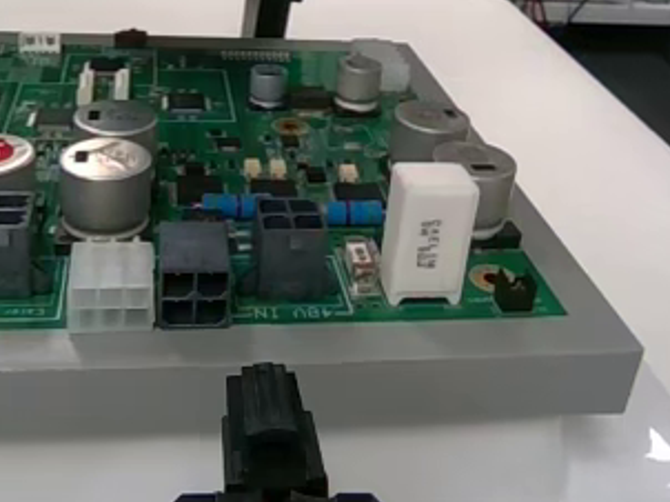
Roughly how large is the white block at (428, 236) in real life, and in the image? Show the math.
Actual size ~ 2.4 cm
Opposite edges: (422, 295), (437, 165)
Size in the image = sqrt((437 - 422)**2 + (295 - 165)**2) = 131 px
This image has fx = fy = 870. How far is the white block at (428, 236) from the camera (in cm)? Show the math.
Distance from the camera = focal length * actual size / size in the image = 870 * 2.4 / 131 = 15.9 cm
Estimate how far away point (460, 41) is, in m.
0.76
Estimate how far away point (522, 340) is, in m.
0.15
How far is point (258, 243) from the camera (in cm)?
15.7
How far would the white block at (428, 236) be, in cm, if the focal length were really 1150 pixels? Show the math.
Distance from the camera = focal length * actual size / size in the image = 1150 * 2.4 / 131 = 21.1 cm
